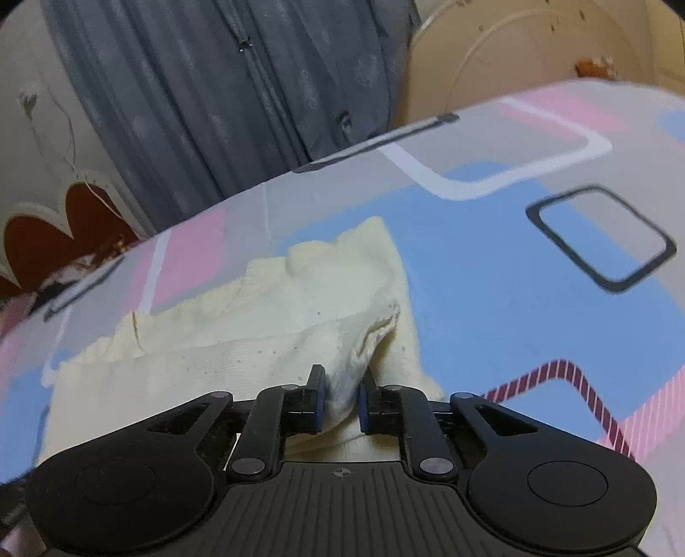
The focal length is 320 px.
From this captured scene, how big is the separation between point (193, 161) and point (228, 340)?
3.657 ft

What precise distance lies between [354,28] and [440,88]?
0.42 metres

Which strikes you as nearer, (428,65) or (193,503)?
(193,503)

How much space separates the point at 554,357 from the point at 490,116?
36.1 cm

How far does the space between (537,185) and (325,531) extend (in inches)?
11.67

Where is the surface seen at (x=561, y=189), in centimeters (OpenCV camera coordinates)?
(19.2, -8.1, 22.8)

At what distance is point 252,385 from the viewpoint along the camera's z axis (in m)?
0.16

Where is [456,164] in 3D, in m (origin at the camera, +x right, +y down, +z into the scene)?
(0.117, -0.118, 0.304)

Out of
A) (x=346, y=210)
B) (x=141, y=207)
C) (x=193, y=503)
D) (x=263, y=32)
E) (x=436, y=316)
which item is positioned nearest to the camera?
(x=193, y=503)

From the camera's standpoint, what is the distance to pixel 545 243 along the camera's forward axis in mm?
196

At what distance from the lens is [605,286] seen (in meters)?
0.15

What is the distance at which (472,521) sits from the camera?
3.9cm

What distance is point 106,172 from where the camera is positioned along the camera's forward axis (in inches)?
42.06

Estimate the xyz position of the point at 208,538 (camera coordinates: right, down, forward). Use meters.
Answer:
(-0.021, 0.039, 0.034)

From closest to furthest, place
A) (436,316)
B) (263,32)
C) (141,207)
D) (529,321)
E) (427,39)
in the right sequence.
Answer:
(529,321) < (436,316) < (263,32) < (427,39) < (141,207)

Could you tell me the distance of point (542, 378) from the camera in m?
0.14

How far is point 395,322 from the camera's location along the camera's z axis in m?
0.17

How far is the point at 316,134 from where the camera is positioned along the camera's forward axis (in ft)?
3.62

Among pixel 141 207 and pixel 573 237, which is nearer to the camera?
pixel 573 237

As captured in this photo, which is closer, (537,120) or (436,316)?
(436,316)

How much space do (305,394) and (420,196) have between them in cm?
23.0

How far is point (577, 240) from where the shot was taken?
7.34 inches

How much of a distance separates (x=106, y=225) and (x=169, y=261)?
1.22 metres
